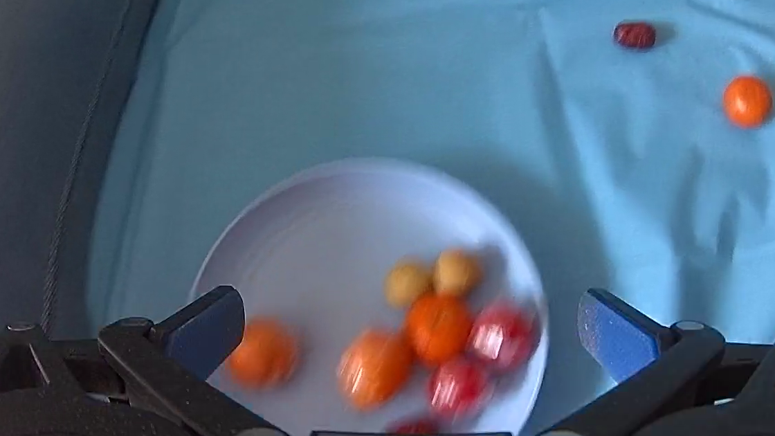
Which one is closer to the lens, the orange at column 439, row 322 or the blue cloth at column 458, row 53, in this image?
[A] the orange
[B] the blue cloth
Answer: A
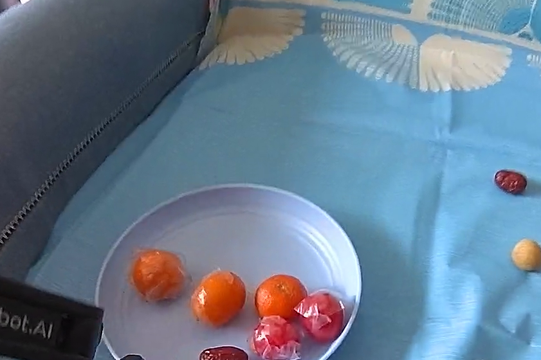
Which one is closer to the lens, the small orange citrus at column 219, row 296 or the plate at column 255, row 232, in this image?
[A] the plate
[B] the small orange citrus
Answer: B
